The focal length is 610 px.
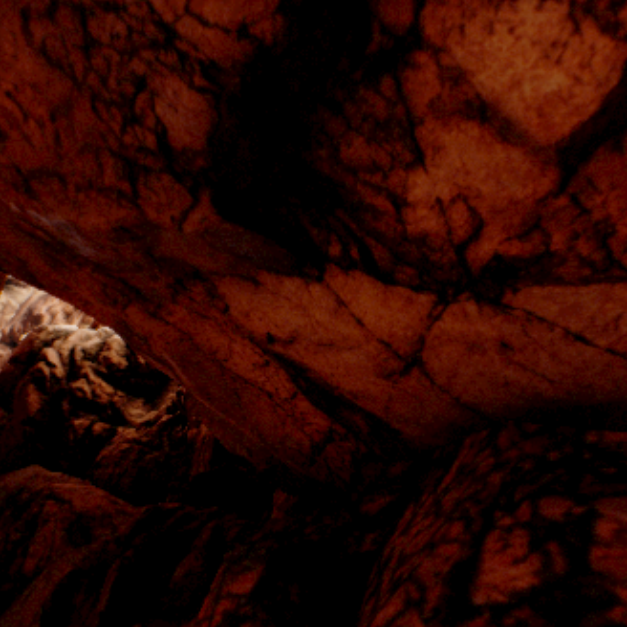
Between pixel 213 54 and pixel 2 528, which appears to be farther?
pixel 2 528

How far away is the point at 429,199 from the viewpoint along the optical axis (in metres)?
5.87

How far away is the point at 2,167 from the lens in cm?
802

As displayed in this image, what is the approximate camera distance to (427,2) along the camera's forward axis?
190 inches

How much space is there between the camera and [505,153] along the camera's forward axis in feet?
17.2

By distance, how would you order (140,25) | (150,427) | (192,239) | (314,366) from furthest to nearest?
1. (150,427)
2. (314,366)
3. (192,239)
4. (140,25)

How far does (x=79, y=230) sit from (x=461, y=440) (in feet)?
18.7

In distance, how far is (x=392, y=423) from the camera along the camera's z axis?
8832 millimetres

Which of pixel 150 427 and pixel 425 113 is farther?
pixel 150 427

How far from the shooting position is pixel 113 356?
4051cm

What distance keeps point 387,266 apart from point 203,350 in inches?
179

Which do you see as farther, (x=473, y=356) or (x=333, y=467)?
(x=333, y=467)

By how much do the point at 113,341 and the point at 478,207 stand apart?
127 ft

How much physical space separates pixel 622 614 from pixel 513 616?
66 centimetres

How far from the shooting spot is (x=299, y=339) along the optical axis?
862 cm

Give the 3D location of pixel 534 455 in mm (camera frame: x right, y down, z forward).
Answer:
(1907, 1244, 5151)

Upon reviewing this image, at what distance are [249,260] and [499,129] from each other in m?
3.68

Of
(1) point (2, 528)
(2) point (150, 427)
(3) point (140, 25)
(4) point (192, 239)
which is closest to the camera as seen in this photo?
(3) point (140, 25)

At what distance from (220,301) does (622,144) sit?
18.8 ft

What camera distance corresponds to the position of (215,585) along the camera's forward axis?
21.7 ft

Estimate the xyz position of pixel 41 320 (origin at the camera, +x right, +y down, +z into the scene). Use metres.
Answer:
(-20.85, 0.72, 47.49)

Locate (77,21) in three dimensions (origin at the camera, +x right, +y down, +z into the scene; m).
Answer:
(-2.29, -2.81, 6.26)

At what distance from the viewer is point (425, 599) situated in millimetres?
4324
